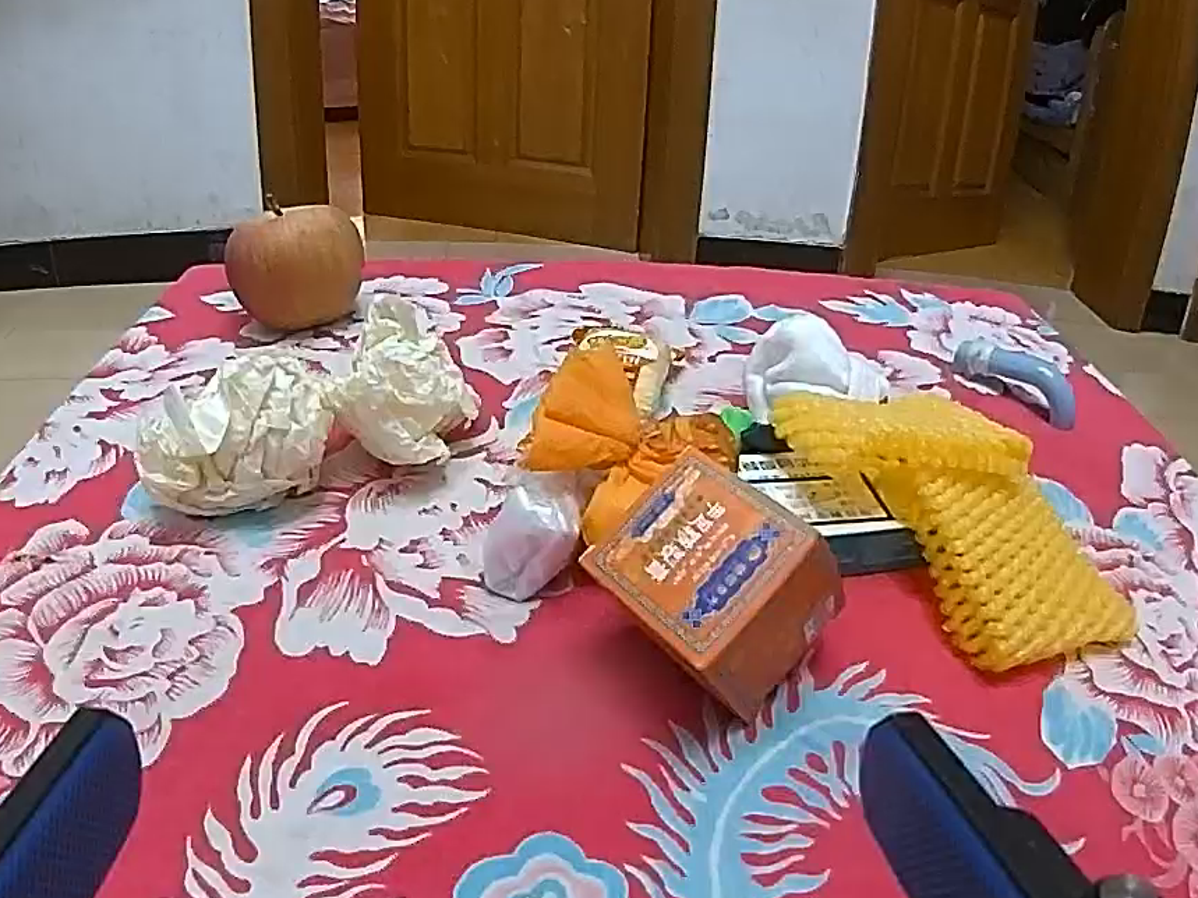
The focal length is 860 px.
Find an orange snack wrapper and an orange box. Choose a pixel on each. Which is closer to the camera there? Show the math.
Orange snack wrapper: pixel (590, 424), depth ≈ 25.5 cm
Orange box: pixel (723, 576), depth ≈ 19.9 cm
Depths: 19.9 < 25.5
Answer: orange box
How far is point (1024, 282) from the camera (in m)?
2.117
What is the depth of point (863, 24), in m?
1.560
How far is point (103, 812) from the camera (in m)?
0.097
